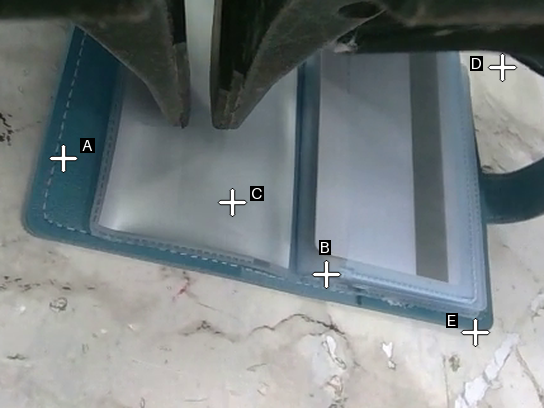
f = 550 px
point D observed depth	26.7 cm
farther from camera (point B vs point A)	point B
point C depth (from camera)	15.6 cm
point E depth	20.9 cm
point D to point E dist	12.6 cm
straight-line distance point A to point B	8.2 cm
